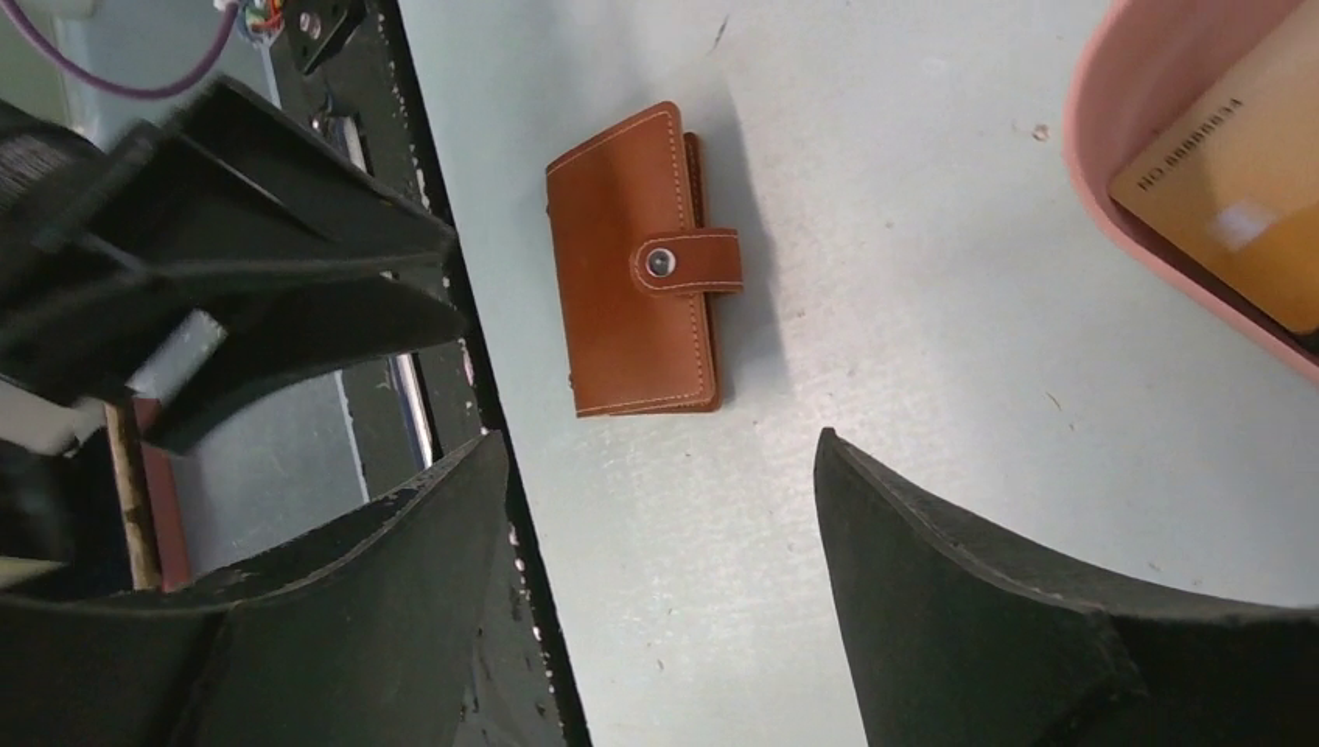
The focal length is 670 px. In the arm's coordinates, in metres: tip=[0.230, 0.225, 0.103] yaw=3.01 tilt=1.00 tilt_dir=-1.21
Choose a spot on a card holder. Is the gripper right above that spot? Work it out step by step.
Card holder: pixel (643, 263)
Spot straight below the gripper: (827, 411)
Gap right in the picture ≈ -0.053 m
Gap up in the picture ≈ 0.049 m
Picture right, in the arm's axes = (cos(yaw), sin(yaw)) = (cos(3.01), sin(3.01)) = (-0.991, 0.131)
Picture up, in the arm's axes = (-sin(yaw), cos(yaw)) = (-0.131, -0.991)
Move = gap right × picture right + gap up × picture up = -0.053 × (-0.991, 0.131) + 0.049 × (-0.131, -0.991) = (0.046, -0.056) m
New position = tip + move = (0.230, 0.225) + (0.046, -0.056) = (0.276, 0.169) m
Length of the move = √(0.046² + (-0.056)²) = 0.072 m
Lined up (within 0.02 m)? 0.072 ≥ 0.02, so no
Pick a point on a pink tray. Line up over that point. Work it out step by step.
Pink tray: pixel (1165, 45)
Spot straight below the gripper: (827, 411)
Gap right in the picture ≈ 0.089 m
Gap up in the picture ≈ 0.091 m
Picture right, in the arm's axes = (cos(yaw), sin(yaw)) = (cos(3.01), sin(3.01)) = (-0.991, 0.131)
Picture up, in the arm's axes = (-sin(yaw), cos(yaw)) = (-0.131, -0.991)
Move = gap right × picture right + gap up × picture up = 0.089 × (-0.991, 0.131) + 0.091 × (-0.131, -0.991) = (-0.100, -0.079) m
New position = tip + move = (0.230, 0.225) + (-0.100, -0.079) = (0.130, 0.146) m
Length of the move = √((-0.100)² + (-0.079)²) = 0.127 m
Lined up before the move (within 0.02 m)? 0.127 ≥ 0.02, so no
